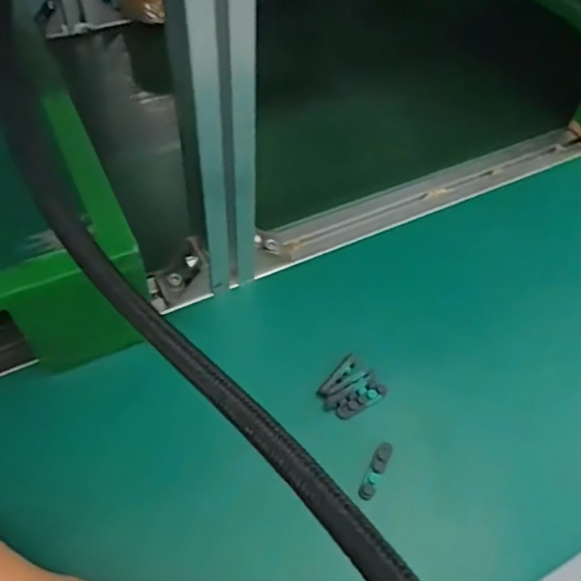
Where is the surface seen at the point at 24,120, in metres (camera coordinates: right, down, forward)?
(-0.279, -0.179, 0.590)

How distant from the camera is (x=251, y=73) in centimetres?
33.2

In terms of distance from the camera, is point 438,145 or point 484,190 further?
point 438,145

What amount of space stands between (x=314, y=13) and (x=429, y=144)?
0.261 metres

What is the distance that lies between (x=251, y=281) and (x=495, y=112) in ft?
1.410

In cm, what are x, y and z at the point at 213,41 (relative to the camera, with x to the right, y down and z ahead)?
(-4.2, -13.5, 30.5)

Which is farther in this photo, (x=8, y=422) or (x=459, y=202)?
(x=459, y=202)

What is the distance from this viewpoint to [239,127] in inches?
14.10

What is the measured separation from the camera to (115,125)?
700 millimetres

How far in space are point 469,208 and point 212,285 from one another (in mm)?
273

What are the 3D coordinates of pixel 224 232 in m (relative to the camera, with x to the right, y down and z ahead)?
(-0.051, -0.044, 0.428)

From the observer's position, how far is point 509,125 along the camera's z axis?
0.704 metres

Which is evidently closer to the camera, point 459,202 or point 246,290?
point 246,290

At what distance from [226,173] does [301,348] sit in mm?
210

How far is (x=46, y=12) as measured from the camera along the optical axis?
2.265ft

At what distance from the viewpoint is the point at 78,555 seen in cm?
39.7

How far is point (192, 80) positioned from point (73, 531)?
31.8cm

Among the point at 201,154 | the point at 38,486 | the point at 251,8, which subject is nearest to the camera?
the point at 251,8

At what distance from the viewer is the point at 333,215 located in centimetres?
54.3

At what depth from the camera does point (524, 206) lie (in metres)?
0.573

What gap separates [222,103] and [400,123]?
1.259ft

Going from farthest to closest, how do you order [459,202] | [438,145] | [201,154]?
[438,145] → [459,202] → [201,154]

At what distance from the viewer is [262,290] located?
19.73 inches
